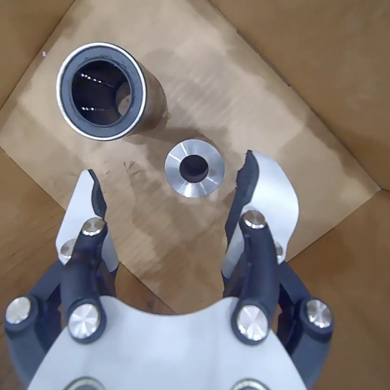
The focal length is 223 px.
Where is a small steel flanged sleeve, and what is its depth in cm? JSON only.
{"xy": [194, 175], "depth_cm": 15.0}
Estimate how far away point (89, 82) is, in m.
0.133
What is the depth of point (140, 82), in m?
0.115
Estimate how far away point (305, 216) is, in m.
0.188
